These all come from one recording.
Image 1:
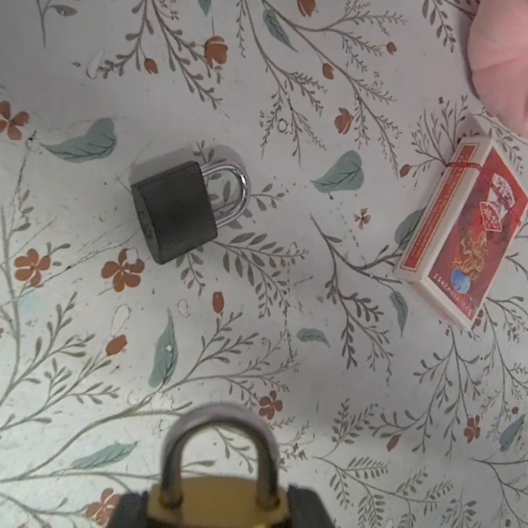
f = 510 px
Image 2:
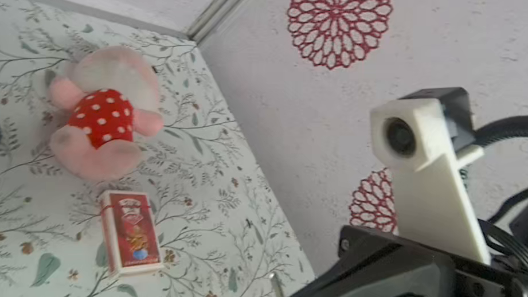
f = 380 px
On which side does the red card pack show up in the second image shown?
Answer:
left
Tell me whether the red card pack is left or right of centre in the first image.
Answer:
right
